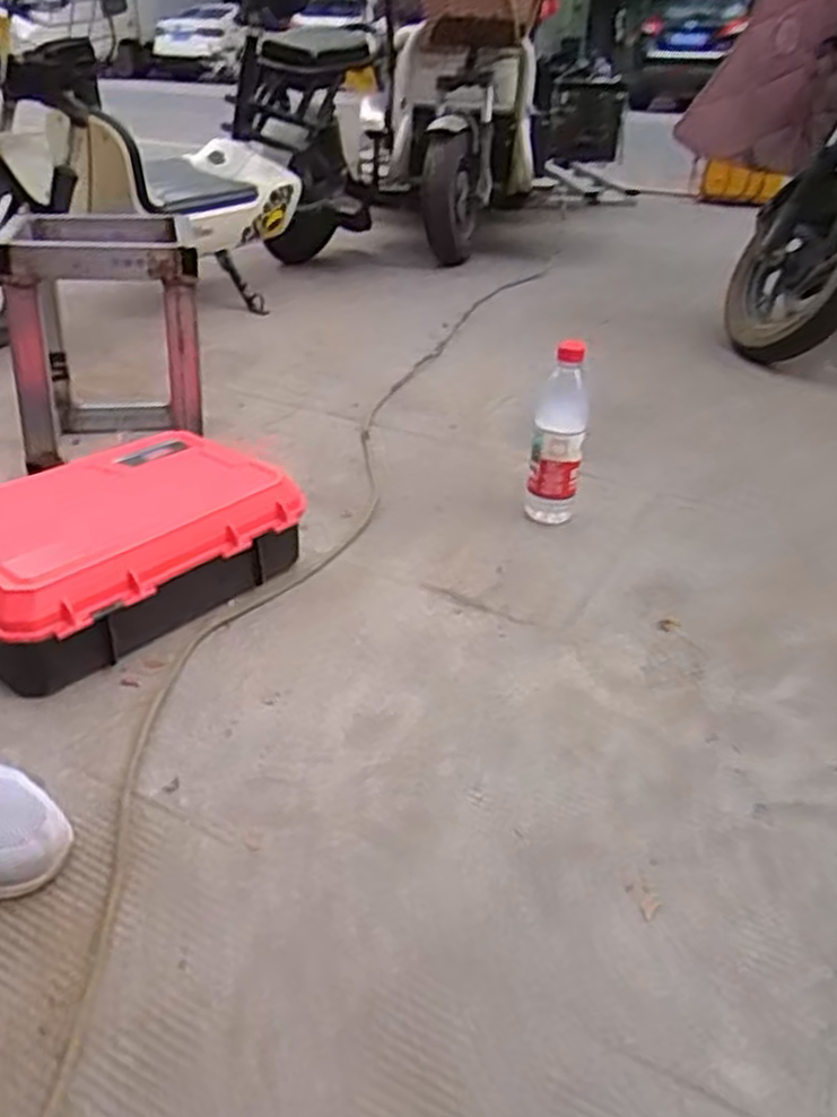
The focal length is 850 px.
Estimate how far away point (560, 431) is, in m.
1.093
